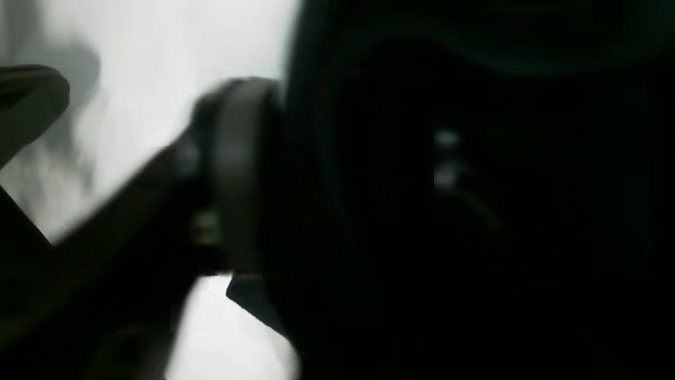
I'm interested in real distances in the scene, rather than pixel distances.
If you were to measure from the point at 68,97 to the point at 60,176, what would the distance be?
5.9 cm

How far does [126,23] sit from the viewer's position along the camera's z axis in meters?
0.247

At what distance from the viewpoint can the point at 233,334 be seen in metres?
0.215

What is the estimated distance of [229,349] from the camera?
0.709 ft

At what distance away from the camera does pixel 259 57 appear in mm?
195

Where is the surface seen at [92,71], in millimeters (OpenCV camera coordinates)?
(-150, -73, 269)

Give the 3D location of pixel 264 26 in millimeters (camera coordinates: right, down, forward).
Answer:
(-32, -71, 192)

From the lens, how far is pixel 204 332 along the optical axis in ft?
0.740

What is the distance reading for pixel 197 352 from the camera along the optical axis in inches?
9.01

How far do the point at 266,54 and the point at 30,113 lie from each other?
15.4cm

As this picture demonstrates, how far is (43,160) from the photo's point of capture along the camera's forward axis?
0.307 m

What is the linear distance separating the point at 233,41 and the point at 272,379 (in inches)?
5.95

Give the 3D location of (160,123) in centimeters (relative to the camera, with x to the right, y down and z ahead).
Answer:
(-9.3, -3.5, 23.4)

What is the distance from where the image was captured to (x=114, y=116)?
0.259 m

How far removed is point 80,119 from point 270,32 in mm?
160

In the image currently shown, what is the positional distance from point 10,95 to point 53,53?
0.068m

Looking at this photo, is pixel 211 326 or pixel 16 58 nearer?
pixel 211 326

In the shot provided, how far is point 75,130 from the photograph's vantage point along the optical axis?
0.927 feet

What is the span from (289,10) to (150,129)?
10.7 centimetres
